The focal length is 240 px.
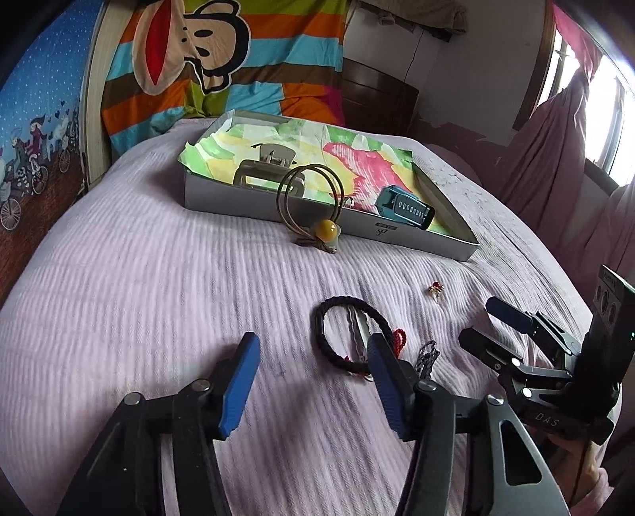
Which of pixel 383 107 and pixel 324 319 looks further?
pixel 383 107

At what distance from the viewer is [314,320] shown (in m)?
0.15

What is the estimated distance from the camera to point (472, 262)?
0.28m

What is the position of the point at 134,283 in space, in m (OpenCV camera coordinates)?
(-0.096, 0.004, 0.105)

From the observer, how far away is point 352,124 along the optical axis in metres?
1.41

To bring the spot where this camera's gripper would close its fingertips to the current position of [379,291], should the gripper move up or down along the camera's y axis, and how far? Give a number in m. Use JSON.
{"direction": "up", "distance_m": 0.023}

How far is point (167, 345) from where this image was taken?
9.6 cm

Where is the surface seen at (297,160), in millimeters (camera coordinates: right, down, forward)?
(-23, -157, 304)

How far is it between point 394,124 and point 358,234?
1710 millimetres

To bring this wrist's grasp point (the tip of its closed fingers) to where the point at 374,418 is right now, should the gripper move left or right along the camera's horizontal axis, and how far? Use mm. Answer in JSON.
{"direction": "right", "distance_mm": 32}

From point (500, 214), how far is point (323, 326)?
1.588 feet

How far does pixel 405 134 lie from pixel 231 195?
6.004 feet

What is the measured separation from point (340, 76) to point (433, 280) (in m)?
1.55

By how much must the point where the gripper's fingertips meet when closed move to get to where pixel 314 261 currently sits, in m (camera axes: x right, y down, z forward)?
(0.001, -0.046, 0.049)

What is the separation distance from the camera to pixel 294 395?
4.23 inches

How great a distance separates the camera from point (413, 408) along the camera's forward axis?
6.8 centimetres

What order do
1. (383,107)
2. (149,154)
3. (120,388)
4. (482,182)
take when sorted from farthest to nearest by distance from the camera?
(383,107), (482,182), (149,154), (120,388)

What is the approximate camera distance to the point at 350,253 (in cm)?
20.6

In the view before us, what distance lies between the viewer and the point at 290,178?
158 millimetres

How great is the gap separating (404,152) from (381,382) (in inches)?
17.69

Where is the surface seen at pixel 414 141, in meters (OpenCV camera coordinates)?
(0.264, -0.355, 0.528)

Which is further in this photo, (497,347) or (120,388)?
(497,347)

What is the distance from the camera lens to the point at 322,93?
108.9 cm

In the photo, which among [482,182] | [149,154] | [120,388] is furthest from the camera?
[482,182]

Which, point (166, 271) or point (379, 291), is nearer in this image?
point (166, 271)

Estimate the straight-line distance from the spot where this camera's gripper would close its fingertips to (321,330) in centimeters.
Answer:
1.1

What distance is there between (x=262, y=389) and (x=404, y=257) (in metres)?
0.18
